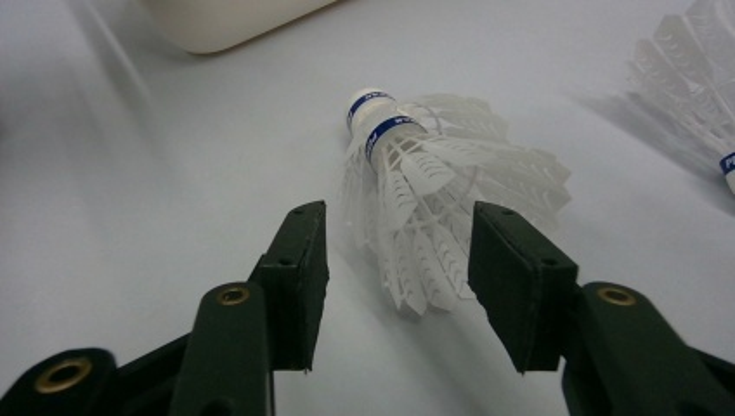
Question: Is the surface at (623, 293) out past 10 cm from the camera? Return a boolean.
Answer: false

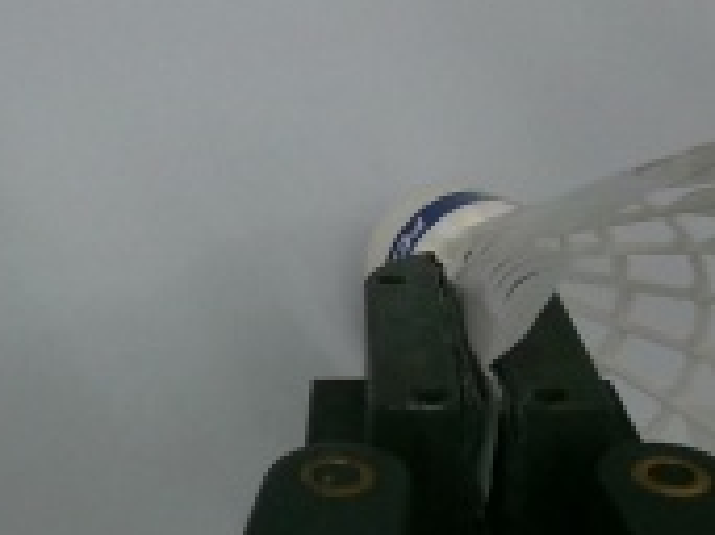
Question: Is the surface at (604, 10) out past 32 cm from the camera? Return a boolean.
Answer: false

